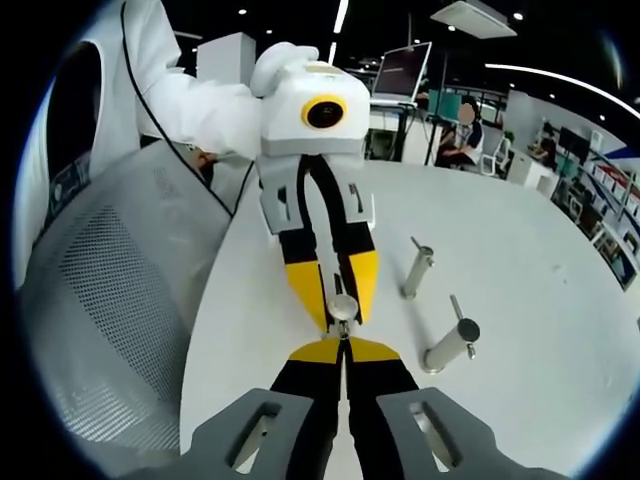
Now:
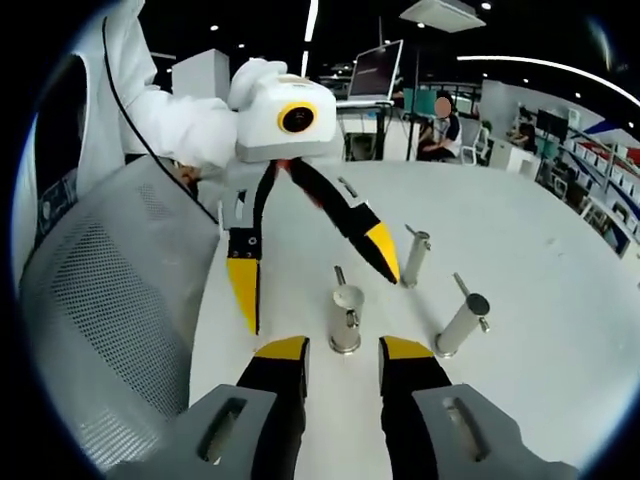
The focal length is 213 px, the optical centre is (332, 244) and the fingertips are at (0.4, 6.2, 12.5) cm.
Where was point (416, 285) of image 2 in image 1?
[415, 297]
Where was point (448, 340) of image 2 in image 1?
[436, 357]
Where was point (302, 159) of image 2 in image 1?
[323, 156]
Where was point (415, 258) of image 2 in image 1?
[417, 271]
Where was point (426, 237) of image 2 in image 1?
[430, 253]
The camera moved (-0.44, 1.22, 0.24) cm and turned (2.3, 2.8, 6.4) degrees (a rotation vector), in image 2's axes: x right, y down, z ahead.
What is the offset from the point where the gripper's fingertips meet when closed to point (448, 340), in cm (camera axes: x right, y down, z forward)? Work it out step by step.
Same point in image 1: (436, 357)
Lens distortion: too large to triangulate
Depth by eye ≈ 13.5 cm
Right of the camera ≈ 8.9 cm
Down from the camera ≈ 7.4 cm
From the fingertips = (right, down, depth) − fingertips = (8.9, 7.4, 13.5) − (0.4, 6.2, 12.5) = (8.5, 1.2, 1.0) cm
Between the fingers? no
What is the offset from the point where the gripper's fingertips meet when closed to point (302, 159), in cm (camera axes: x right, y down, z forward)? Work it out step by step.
Same point in image 1: (323, 156)
Lens distortion: too large to triangulate
Depth by eye ≈ 17.0 cm
Right of the camera ≈ -2.6 cm
Down from the camera ≈ -7.2 cm
From the fingertips = (right, down, depth) − fingertips = (-2.6, -7.2, 17.0) − (0.4, 6.2, 12.5) = (-3.0, -13.4, 4.5) cm
Between the fingers? no
